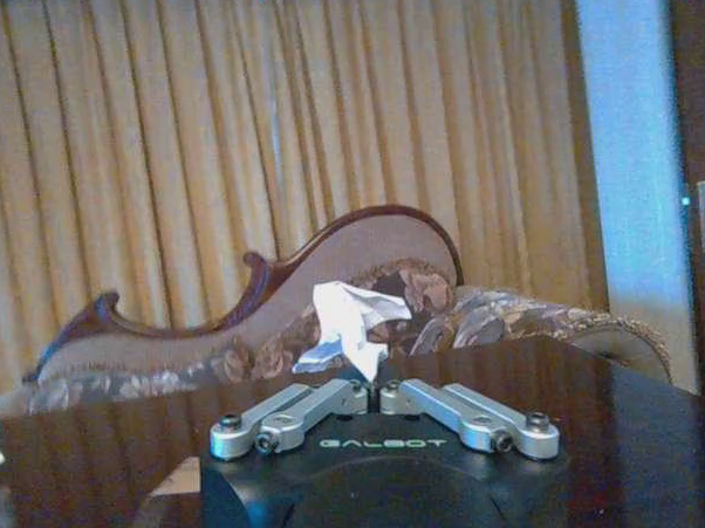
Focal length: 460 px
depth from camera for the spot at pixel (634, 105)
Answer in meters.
The spot at pixel (634, 105) sits about 1.754 m away.
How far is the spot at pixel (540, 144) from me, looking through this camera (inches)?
Close to 96.8 in.
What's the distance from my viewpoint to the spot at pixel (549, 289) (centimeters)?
248.9 cm from the camera.
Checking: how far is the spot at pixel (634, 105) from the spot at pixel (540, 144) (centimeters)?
Roughly 71.0 cm in a straight line.
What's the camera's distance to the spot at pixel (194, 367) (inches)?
Maybe 60.5 in.
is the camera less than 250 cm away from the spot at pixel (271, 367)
Yep
